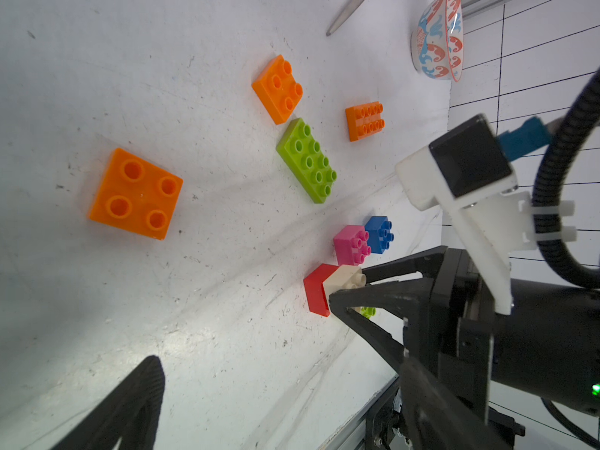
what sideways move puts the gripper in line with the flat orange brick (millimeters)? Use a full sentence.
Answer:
With respect to the gripper tips, the lateral displacement of the flat orange brick is 67 mm to the left.
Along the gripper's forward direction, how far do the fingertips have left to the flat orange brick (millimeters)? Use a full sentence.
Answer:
Along where the gripper points, the separation between its tips and the flat orange brick is 46 mm.
